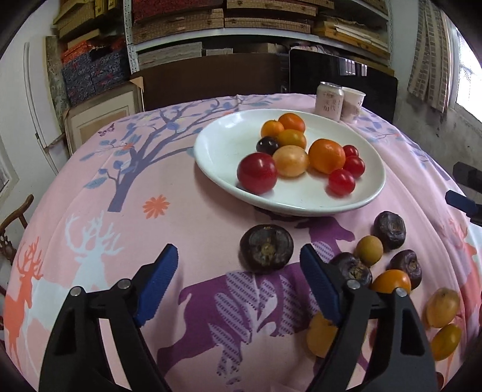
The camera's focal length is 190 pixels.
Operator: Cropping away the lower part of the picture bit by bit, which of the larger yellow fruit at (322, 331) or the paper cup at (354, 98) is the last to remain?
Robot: The paper cup.
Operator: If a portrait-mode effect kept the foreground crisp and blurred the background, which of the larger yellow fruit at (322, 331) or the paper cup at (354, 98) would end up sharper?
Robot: The larger yellow fruit.
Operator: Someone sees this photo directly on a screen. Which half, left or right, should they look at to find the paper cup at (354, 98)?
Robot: Right.
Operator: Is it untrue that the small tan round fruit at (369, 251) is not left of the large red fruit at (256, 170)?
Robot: No.
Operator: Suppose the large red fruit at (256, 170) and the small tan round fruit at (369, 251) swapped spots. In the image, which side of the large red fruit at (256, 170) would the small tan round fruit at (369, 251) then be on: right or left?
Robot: Left.
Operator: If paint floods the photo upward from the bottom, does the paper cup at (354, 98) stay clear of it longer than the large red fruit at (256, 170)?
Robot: Yes.
